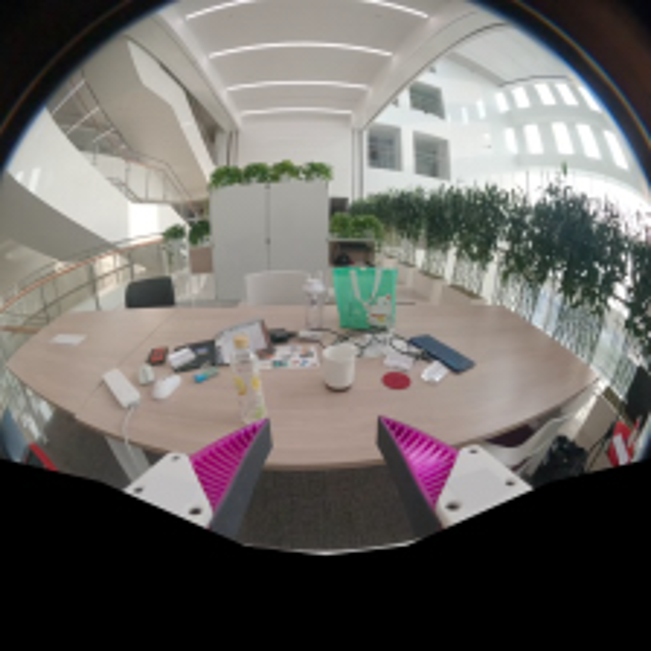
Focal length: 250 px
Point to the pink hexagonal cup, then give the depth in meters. The camera can't see the pink hexagonal cup from here.
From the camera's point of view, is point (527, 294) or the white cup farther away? Point (527, 294)
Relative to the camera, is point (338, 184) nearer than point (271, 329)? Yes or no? No
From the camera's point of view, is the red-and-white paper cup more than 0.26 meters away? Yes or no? I don't see the red-and-white paper cup anywhere in the frame.
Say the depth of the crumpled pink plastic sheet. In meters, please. This photo doesn't show any crumpled pink plastic sheet.
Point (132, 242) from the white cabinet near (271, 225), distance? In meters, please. 2.94 meters
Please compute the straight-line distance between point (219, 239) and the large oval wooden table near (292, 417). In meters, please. 3.14 meters
